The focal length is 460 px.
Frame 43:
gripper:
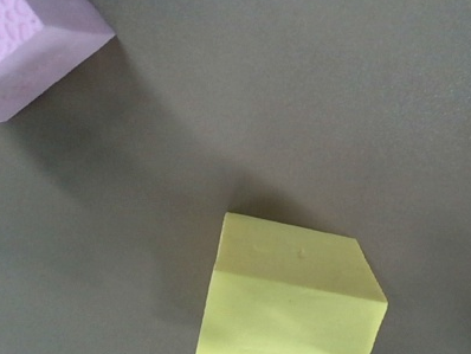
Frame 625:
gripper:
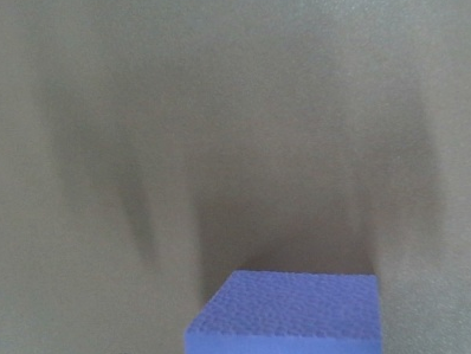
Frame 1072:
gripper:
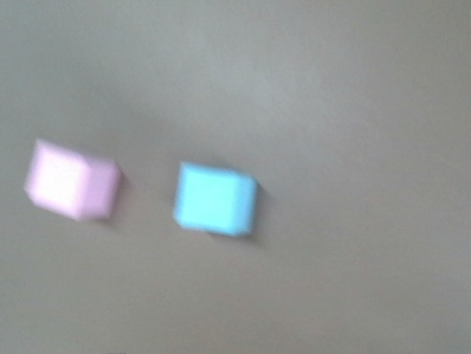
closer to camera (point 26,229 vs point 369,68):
Point 369,68.
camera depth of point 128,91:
0.574 metres.
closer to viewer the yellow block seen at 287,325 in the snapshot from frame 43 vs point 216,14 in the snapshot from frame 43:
The yellow block seen at 287,325 in the snapshot from frame 43.
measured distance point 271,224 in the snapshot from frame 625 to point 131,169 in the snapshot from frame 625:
0.064 metres.
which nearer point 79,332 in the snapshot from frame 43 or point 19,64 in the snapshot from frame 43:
Point 19,64 in the snapshot from frame 43.
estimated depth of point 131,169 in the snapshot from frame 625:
0.203 metres.
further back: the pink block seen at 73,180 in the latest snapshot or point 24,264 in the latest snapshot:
Point 24,264 in the latest snapshot.
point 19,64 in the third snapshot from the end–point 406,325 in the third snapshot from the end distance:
0.198 metres.
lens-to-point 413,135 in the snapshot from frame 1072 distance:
0.473 metres.
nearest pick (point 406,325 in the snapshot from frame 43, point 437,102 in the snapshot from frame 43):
Point 437,102 in the snapshot from frame 43.
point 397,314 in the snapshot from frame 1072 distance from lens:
0.468 metres.
